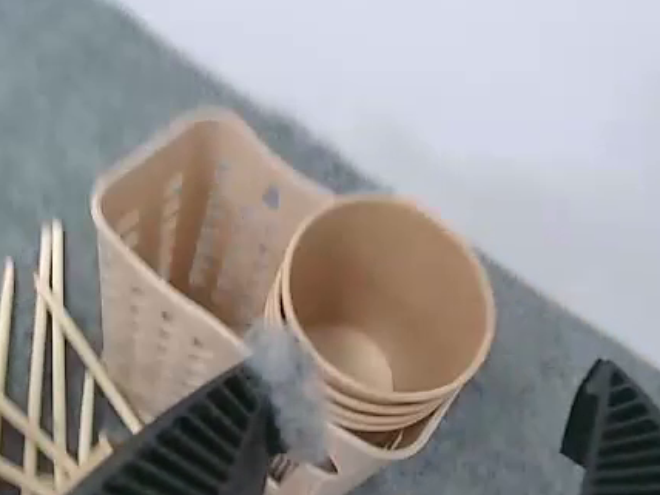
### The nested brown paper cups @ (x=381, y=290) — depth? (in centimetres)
29.3 cm

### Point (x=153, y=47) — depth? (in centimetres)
49.8 cm

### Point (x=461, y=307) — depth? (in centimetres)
26.1 cm

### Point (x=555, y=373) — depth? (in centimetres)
45.7 cm

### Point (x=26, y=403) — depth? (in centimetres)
36.0 cm

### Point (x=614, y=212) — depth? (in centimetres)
42.5 cm

